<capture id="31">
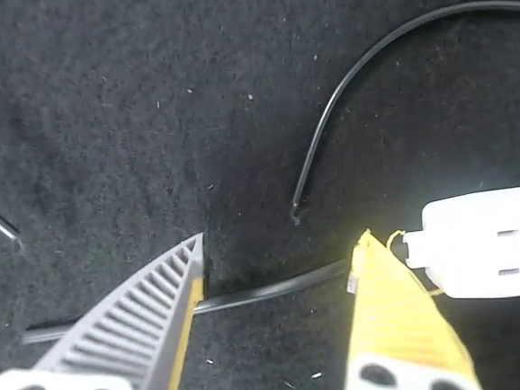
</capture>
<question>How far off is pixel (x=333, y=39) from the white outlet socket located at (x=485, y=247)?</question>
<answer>0.079 m</answer>
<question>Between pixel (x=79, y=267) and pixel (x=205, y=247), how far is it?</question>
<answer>0.044 m</answer>
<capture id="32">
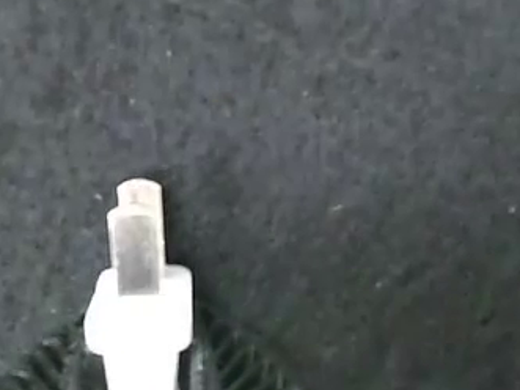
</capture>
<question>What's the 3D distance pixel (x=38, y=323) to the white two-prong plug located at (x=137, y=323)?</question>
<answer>0.025 m</answer>
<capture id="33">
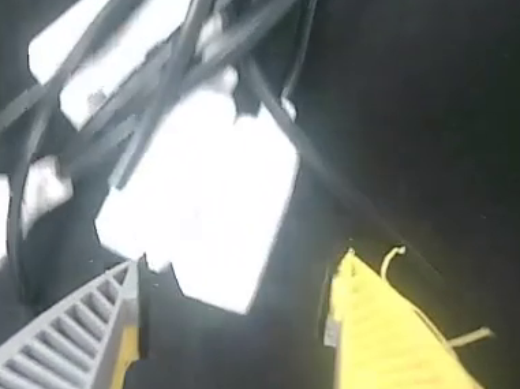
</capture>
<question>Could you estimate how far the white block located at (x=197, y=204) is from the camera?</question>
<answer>0.182 m</answer>
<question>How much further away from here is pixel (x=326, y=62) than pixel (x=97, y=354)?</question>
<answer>0.086 m</answer>
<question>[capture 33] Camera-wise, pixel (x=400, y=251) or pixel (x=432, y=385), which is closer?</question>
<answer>pixel (x=432, y=385)</answer>
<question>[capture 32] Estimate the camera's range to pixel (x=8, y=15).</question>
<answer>0.099 m</answer>
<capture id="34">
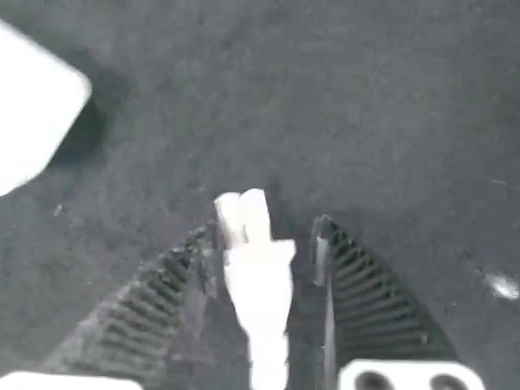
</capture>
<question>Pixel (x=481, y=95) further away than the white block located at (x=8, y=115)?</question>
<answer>yes</answer>
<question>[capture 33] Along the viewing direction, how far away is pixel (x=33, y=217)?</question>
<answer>0.183 m</answer>
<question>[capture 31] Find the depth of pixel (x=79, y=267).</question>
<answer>0.140 m</answer>
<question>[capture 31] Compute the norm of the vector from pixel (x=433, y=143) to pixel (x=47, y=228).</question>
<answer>0.133 m</answer>
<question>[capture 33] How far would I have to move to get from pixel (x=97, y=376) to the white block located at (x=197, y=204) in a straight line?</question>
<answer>0.091 m</answer>
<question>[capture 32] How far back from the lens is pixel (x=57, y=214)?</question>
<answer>0.109 m</answer>
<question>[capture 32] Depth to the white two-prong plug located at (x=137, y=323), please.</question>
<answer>0.099 m</answer>
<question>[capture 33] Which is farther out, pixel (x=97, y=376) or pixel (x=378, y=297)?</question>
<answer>pixel (x=378, y=297)</answer>
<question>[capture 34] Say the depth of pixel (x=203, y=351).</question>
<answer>0.138 m</answer>
